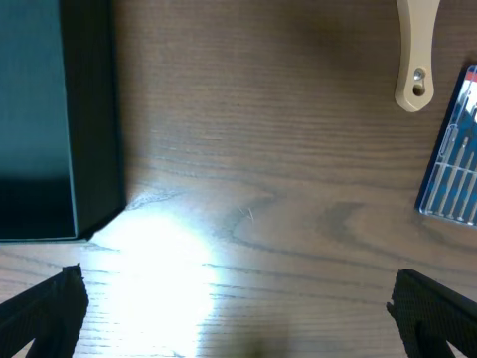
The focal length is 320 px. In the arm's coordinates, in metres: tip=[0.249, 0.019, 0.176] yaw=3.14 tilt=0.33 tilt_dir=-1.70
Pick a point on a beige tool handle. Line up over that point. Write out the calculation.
Beige tool handle: pixel (416, 38)
Spot straight below the gripper: (228, 194)
Offset right in the image ~ 0.148 m
Offset up in the image ~ 0.127 m
Image right, in the arm's axes = (cos(yaw), sin(yaw)) = (cos(3.14), sin(3.14)) = (-1.000, 0.002)
Image up, in the arm's axes = (-sin(yaw), cos(yaw)) = (-0.002, -1.000)
Move = offset right * image right + offset up * image up = 0.148 * (-1.000, 0.002) + 0.127 * (-0.002, -1.000) = (-0.148, -0.127) m
Goal = tip + move = (0.249, 0.019) + (-0.148, -0.127) = (0.101, -0.108) m
Length of the move = sqrt((-0.148)**2 + (-0.127)**2) = 0.195 m
Lined up before moving (within 0.02 m)? 0.195 >= 0.02, so no
